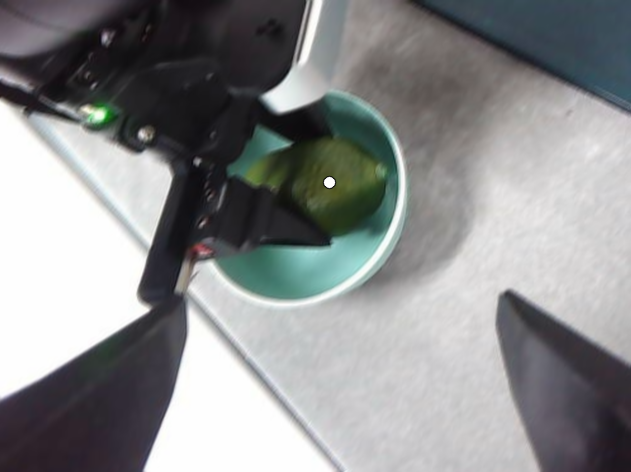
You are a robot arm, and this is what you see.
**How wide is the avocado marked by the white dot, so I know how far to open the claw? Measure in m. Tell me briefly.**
Maybe 0.058 meters.

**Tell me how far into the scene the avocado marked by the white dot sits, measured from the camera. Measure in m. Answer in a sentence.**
I'd say 0.277 meters.

